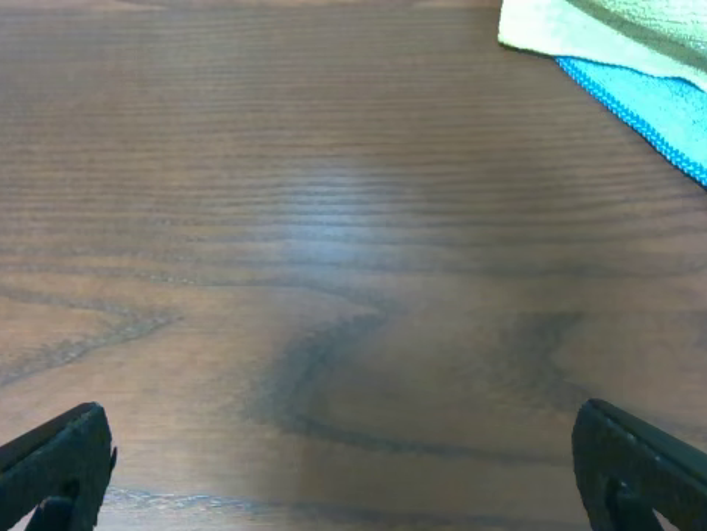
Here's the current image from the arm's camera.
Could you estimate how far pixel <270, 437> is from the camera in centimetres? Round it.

Around 17 centimetres.

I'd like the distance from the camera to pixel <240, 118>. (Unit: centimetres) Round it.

Estimated at 23 centimetres.

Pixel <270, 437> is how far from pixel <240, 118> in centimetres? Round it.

About 14 centimetres apart.

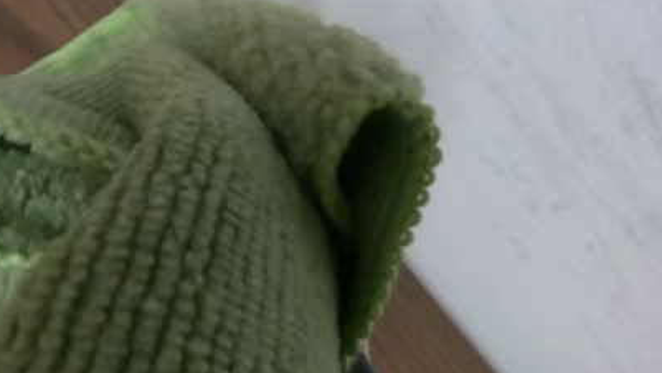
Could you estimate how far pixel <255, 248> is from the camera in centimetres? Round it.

Around 7 centimetres.

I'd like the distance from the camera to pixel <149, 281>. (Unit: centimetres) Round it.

Estimated at 6 centimetres.

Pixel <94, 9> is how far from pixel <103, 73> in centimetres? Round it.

About 17 centimetres apart.

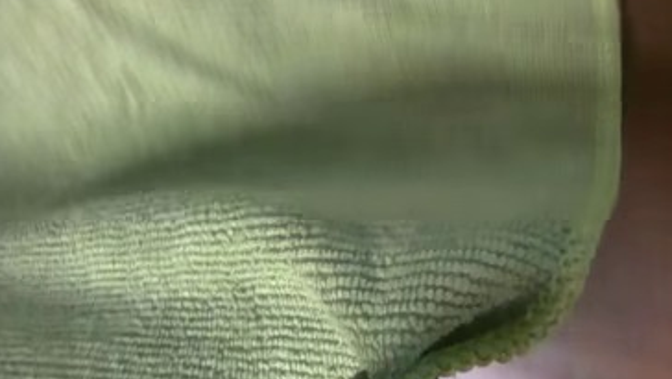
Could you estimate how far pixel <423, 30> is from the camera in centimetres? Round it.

Around 13 centimetres.

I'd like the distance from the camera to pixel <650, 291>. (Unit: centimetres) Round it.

Estimated at 13 centimetres.

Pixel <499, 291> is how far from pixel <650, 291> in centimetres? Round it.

About 6 centimetres apart.

